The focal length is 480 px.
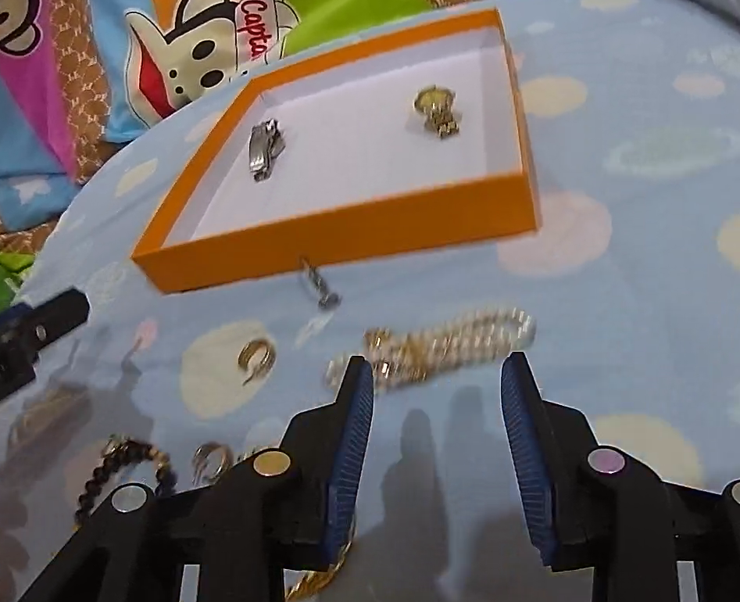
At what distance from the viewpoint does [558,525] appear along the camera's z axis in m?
0.065

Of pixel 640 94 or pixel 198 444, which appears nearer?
pixel 198 444

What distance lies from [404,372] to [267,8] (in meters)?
0.436

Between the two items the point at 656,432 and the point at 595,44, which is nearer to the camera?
the point at 656,432

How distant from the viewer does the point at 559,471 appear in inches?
2.90

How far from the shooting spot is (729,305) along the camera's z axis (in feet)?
0.426

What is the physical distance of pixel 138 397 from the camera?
21.8 cm

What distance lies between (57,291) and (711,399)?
41.5 centimetres

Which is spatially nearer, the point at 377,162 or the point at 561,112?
the point at 561,112

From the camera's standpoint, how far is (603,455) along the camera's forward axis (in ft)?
0.241

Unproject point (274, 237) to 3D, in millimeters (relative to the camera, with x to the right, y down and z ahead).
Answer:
(-42, -27, 209)

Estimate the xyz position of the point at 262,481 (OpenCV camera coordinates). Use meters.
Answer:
(-0.018, 0.030, 0.076)

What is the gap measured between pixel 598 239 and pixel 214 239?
16.7cm

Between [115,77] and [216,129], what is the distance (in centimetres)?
28.4

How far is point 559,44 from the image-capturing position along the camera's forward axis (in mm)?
281

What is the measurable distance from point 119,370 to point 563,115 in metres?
0.274

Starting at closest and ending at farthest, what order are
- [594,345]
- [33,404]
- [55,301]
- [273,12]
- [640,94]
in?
[594,345] < [55,301] < [640,94] < [33,404] < [273,12]

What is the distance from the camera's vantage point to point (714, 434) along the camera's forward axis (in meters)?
0.110

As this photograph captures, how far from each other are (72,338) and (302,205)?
18.1 cm

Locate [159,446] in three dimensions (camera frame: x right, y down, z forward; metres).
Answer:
(-0.093, 0.065, 0.193)

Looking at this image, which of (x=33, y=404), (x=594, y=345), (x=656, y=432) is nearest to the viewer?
(x=656, y=432)

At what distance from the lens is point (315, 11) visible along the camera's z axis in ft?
1.418

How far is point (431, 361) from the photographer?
0.158m
